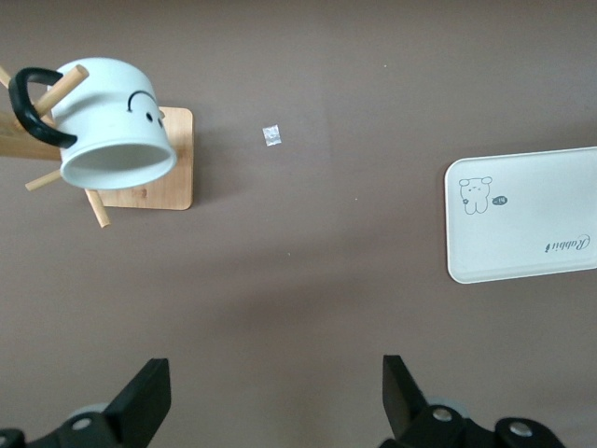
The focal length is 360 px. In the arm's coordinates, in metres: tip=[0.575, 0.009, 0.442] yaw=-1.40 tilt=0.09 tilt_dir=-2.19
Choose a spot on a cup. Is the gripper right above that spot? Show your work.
Cup: at (113, 122)
Where the gripper would land: (278, 224)
Error right in the picture ≈ -0.124 m
Error up in the picture ≈ 0.127 m
Picture right, in the arm's axes = (cos(yaw), sin(yaw)) = (cos(-1.40), sin(-1.40)) = (0.170, -0.985)
Picture up, in the arm's axes = (-sin(yaw), cos(yaw)) = (0.985, 0.170)
Move = error right × picture right + error up × picture up = -0.124 × (0.170, -0.985) + 0.127 × (0.985, 0.170) = (0.104, 0.144) m
Target = tip + move = (0.575, 0.009) + (0.104, 0.144) = (0.679, 0.153) m
Length of the move = √(0.104² + 0.144²) = 0.178 m
Lined up (within 0.02 m)? 0.178 ≥ 0.02, so no
